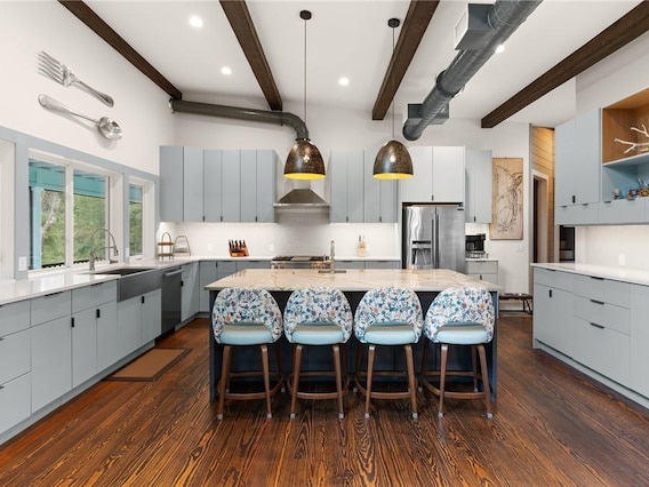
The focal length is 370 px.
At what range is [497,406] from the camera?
8.99ft

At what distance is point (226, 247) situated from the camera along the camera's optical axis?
6170mm

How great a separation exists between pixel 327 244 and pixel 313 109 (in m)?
2.19

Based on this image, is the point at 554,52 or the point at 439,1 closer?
the point at 439,1

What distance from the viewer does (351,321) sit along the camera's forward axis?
259 cm

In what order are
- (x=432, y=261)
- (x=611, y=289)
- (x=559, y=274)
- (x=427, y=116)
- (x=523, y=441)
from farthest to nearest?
(x=432, y=261) > (x=427, y=116) > (x=559, y=274) > (x=611, y=289) > (x=523, y=441)

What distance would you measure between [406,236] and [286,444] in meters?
3.80

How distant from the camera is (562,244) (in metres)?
8.17

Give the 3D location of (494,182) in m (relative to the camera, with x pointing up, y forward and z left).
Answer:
(1.01, 6.09, -2.80)

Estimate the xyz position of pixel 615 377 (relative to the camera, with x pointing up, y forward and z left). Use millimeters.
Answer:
(-1069, 2912, -2316)

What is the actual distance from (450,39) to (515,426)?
3581 millimetres

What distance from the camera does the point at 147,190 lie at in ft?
17.9

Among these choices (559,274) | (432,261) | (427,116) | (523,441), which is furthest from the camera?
(432,261)

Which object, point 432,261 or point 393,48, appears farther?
point 432,261

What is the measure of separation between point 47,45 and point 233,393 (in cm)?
333

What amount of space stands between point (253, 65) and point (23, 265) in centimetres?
299

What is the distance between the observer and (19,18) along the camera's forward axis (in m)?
3.00

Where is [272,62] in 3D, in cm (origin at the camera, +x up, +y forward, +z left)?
(217, 451, 62)

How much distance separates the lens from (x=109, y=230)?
15.0 feet

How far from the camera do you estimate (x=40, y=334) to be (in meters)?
2.51

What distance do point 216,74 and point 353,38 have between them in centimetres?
211

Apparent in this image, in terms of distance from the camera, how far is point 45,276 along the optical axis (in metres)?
3.38

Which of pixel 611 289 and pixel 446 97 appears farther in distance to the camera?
pixel 446 97
